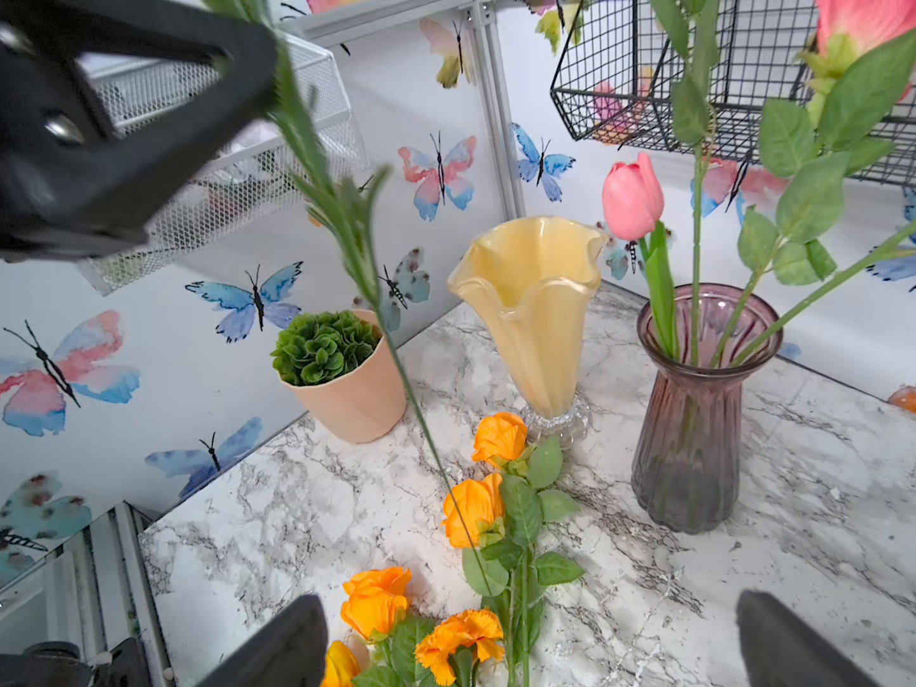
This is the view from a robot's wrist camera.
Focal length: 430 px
- If I want to set a napkin beside the purple vase at (x=694, y=423) on the side away from the creamy yellow vase at (x=536, y=310), which side of the purple vase at (x=694, y=423) is that in the image, right or left?
- Right
- If the camera turned away from the purple vase at (x=694, y=423) by mistake, from which edge of the view would the purple vase at (x=694, y=423) leave, right or left?
- Right
- A curtain is raised over the photo from its bottom edge. Which of the purple vase at (x=694, y=423) or the creamy yellow vase at (x=536, y=310) gets covered first?
- The purple vase
